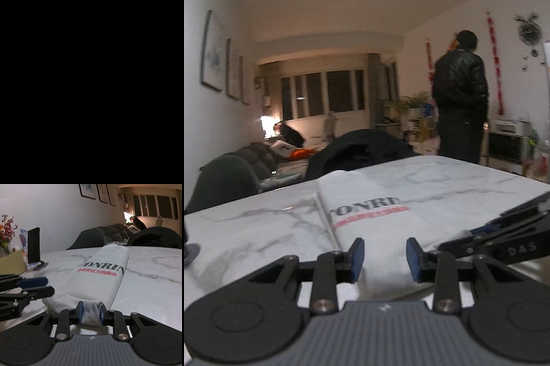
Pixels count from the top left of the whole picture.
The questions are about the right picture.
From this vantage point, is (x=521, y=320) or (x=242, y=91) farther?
(x=242, y=91)

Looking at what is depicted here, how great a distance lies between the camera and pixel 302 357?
34 millimetres

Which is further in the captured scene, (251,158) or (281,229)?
(251,158)

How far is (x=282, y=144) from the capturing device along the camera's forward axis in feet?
11.161

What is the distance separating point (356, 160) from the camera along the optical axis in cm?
96.0

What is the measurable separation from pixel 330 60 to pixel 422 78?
8.390ft

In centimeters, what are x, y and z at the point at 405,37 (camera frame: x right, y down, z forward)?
(66.6, -288.3, 335.2)

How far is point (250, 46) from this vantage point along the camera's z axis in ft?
8.565

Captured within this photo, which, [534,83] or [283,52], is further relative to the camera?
[283,52]

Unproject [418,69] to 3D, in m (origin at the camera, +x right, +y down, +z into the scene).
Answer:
(0.868, -2.031, 3.241)

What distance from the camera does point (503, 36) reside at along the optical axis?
1.659 m

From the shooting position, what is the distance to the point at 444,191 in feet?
1.310

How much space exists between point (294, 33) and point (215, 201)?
3.427m

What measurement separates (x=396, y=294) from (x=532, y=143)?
2269mm

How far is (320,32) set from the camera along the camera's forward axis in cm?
302.9

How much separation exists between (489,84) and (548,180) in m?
1.488

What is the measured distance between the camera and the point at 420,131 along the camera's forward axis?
3.357 meters

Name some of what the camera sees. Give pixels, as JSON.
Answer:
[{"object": "dark jacket", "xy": [460, 98]}]
